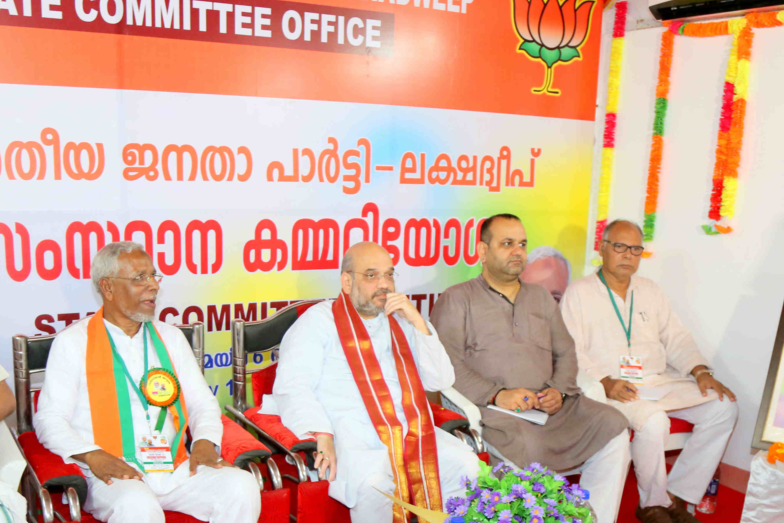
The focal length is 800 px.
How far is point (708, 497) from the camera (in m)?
4.770
